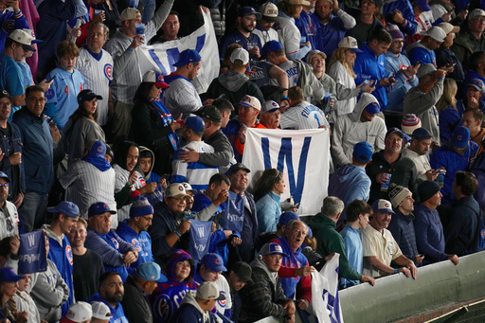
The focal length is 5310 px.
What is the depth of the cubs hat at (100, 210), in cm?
4998.0
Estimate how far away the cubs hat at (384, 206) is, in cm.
5000.0
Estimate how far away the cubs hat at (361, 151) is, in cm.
4850.0
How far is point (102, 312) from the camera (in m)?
49.119
